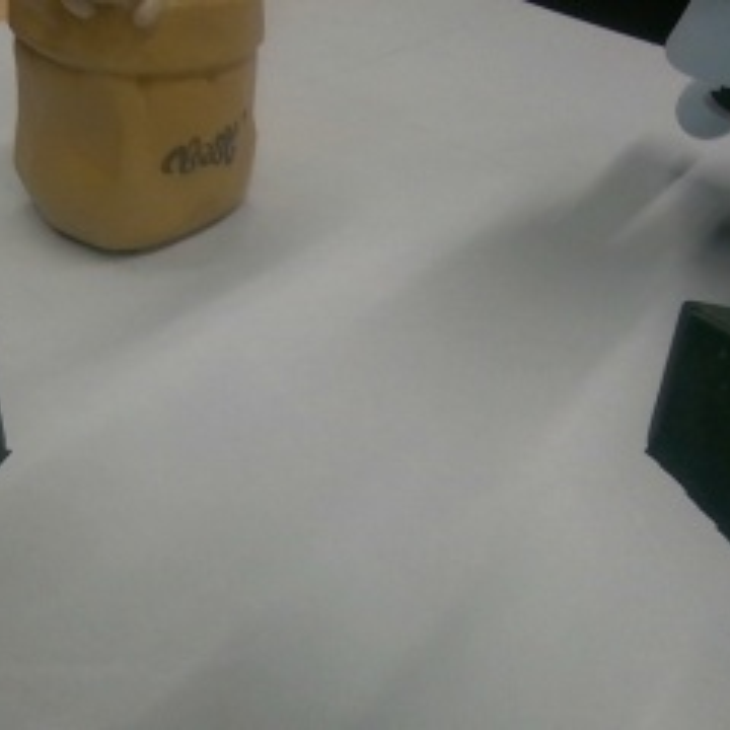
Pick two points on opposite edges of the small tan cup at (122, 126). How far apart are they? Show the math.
Real span ≈ 7.7 cm
Edges: (16, 126), (253, 126)
Apparent span = 253 - 16 = 237 px
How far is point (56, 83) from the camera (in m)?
0.189
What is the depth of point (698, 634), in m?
0.147
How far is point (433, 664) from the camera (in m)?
0.135
